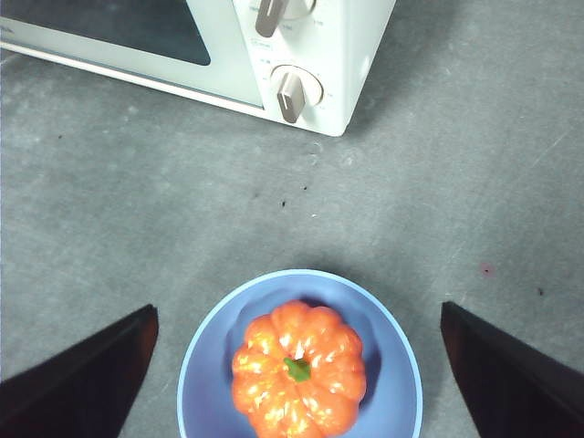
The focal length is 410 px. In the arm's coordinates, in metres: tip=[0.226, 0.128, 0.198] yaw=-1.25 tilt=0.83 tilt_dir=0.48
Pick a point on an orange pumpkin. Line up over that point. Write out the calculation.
Orange pumpkin: pixel (298, 370)
Spot straight below the gripper: (332, 361)
Gap right in the image: about -0.018 m
Gap up in the image: about -0.006 m
Image right, in the arm's axes = (cos(yaw), sin(yaw)) = (cos(-1.25), sin(-1.25)) = (0.315, -0.949)
Image up, in the arm's axes = (-sin(yaw), cos(yaw)) = (0.949, 0.315)
Move = gap right * image right + gap up * image up = -0.018 * (0.315, -0.949) + (-0.006) * (0.949, 0.315) = (-0.011, 0.015) m
Target = tip + move = (0.226, 0.128) + (-0.011, 0.015) = (0.215, 0.143) m
Length of the move = sqrt((-0.011)^2 + 0.015^2) = 0.019 m
Lined up to begin with (within 0.02 m)? 0.019 < 0.02, so yes
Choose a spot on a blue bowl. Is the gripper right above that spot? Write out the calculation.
Blue bowl: pixel (214, 338)
Spot straight below the gripper: (332, 361)
Gap right in the image: about -0.074 m
Gap up in the image: about 0.015 m
Image right, in the arm's axes = (cos(yaw), sin(yaw)) = (cos(-1.25), sin(-1.25)) = (0.315, -0.949)
Image up, in the arm's axes = (-sin(yaw), cos(yaw)) = (0.949, 0.315)
Move = gap right * image right + gap up * image up = -0.074 * (0.315, -0.949) + 0.015 * (0.949, 0.315) = (-0.009, 0.075) m
Target = tip + move = (0.226, 0.128) + (-0.009, 0.075) = (0.217, 0.203) m
Length of the move = sqrt((-0.009)^2 + 0.075^2) = 0.076 m
Lined up (within 0.02 m)? 0.076 >= 0.02, so no
